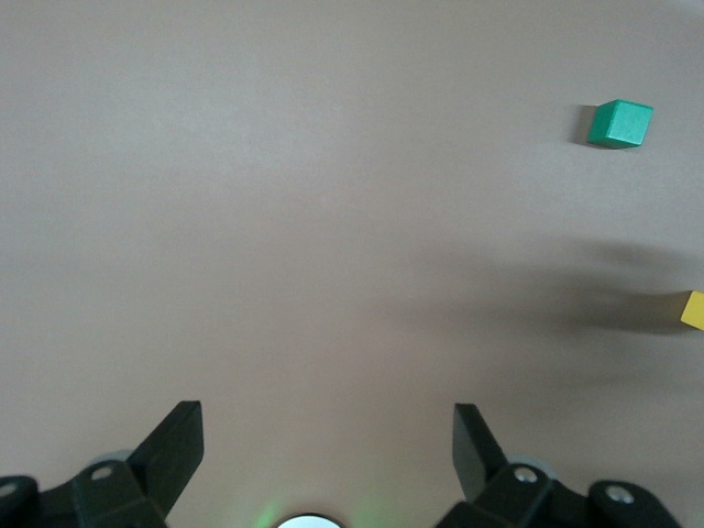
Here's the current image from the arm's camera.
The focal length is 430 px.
I'd like to know which is nearer the camera: the point at 109,389 or the point at 684,97.
the point at 684,97
When you look at this photo, can you tell me which of the two, the point at 22,477 or the point at 314,47, is positioned farther away from the camera that took it?
the point at 314,47
In three-dimensional space, how far apart are the point at 331,113 and the point at 684,97, in cm?
about 48.5 cm
How much distance separates the camera from the point at 678,182, in cm?
about 60.2 cm
